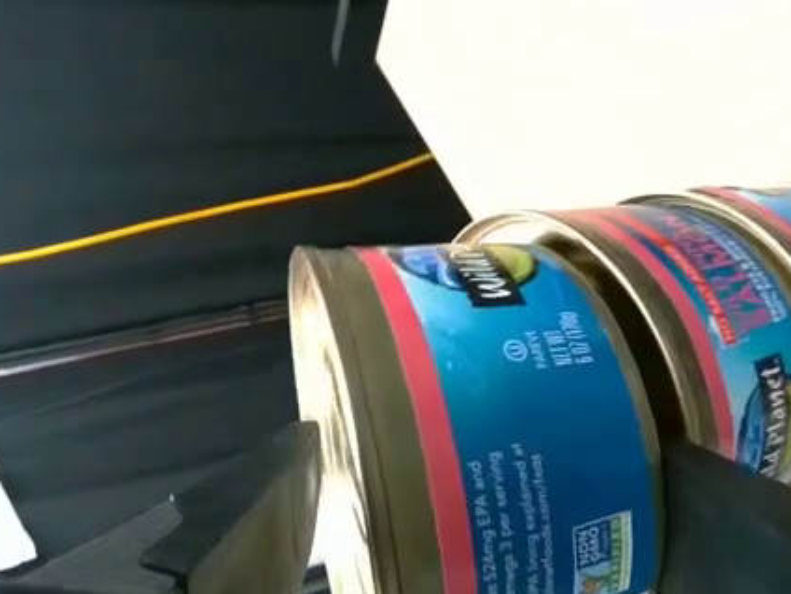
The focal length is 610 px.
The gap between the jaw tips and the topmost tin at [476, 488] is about 2.4 cm.
